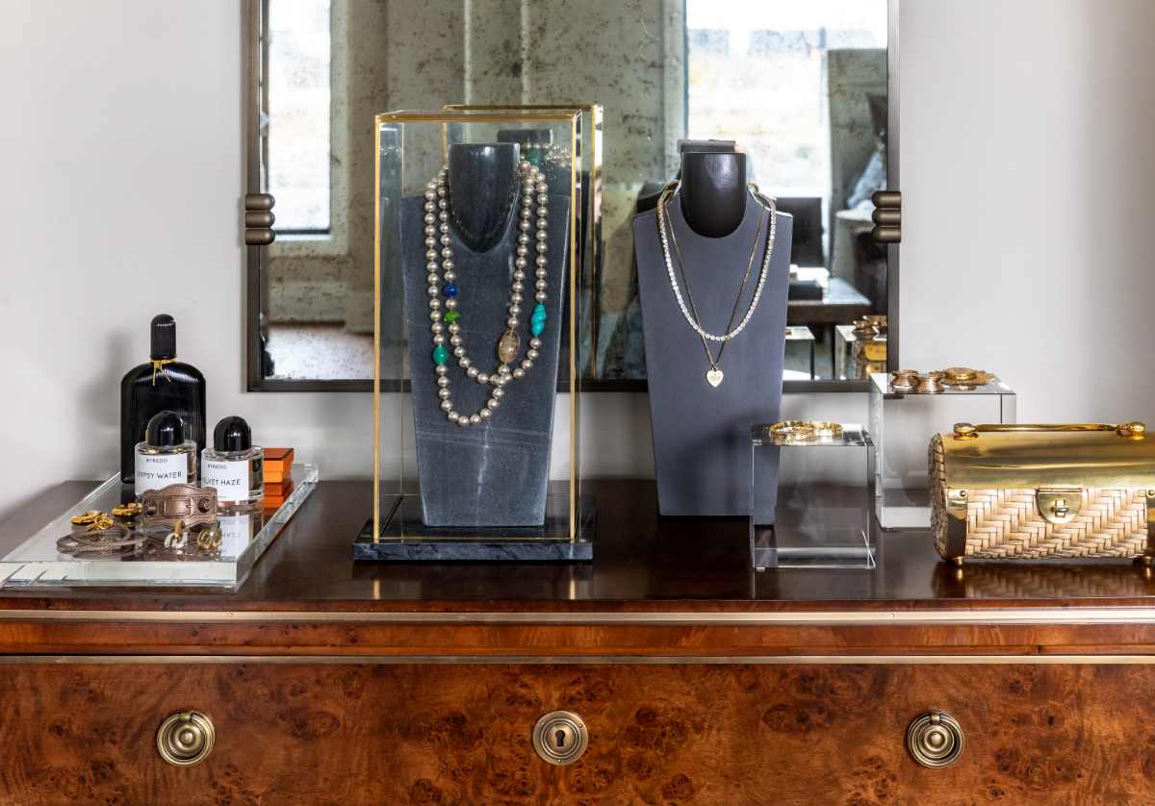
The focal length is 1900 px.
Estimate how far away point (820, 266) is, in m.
2.124
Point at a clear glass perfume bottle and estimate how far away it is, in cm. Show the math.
Location: (235, 465)
Edge pixels: (225, 417), (242, 506)
Span in the image = √((242 - 225)² + (506 - 417)²) = 91 px
True span ≈ 9.3 cm
Distance = focal length × true span / span in the image = 1900 × 9.3 / 91 = 194.2 cm
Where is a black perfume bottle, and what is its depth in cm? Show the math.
Location: (160, 395)
Edge pixels: (131, 483), (175, 322)
Span in the image = √((175 - 131)² + (483 - 322)²) = 167 px
True span ≈ 18.2 cm
Distance = focal length × true span / span in the image = 1900 × 18.2 / 167 = 207.1 cm
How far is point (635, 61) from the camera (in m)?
2.108
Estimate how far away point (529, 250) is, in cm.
182.9
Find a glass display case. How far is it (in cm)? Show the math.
Location: (478, 338)
Edge pixels: (474, 559), (478, 113)
Span in the image = √((478 - 474)² + (559 - 113)²) = 446 px
True span ≈ 43.4 cm
Distance = focal length × true span / span in the image = 1900 × 43.4 / 446 = 184.9 cm
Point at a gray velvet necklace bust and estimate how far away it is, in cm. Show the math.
Location: (484, 278)
Edge pixels: (484, 147), (484, 524)
Span in the image = 524 - 147 = 377 px
True span ≈ 36.9 cm
Distance = focal length × true span / span in the image = 1900 × 36.9 / 377 = 186.0 cm
